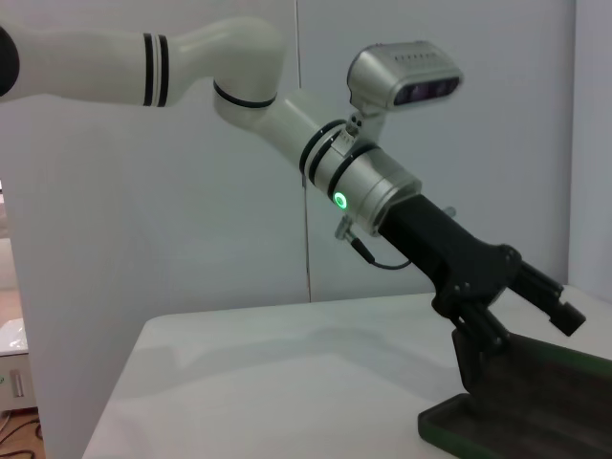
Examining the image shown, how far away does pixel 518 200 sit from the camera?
0.82 meters

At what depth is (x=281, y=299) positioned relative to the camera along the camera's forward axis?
0.81 meters

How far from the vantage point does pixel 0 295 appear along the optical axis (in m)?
3.61

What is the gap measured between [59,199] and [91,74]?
37.6cm

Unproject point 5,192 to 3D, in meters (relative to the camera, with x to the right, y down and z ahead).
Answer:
(-0.390, -0.049, 0.743)

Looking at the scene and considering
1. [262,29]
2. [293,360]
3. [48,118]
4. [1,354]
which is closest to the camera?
[262,29]

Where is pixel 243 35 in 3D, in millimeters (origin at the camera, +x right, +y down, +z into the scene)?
(-55, -155, 462)

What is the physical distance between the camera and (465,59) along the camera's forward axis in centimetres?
76.9

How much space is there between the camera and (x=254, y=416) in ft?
1.60

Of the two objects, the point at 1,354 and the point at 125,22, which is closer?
the point at 125,22

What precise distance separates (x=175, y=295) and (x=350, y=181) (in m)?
0.42

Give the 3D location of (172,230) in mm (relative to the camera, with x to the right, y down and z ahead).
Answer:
(-186, 0, 774)

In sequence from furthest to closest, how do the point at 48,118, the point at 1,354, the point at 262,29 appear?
the point at 1,354 > the point at 48,118 > the point at 262,29

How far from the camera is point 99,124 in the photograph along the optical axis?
0.73 meters

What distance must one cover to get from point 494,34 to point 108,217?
1.837 feet

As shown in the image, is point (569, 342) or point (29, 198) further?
point (29, 198)

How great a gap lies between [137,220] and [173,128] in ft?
0.43

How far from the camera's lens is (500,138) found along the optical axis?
0.80m

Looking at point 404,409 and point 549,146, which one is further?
point 549,146

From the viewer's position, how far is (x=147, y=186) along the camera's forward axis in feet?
2.49

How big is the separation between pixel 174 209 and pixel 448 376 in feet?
1.35

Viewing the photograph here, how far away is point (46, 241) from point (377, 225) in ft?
1.64

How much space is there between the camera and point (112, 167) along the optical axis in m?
0.75
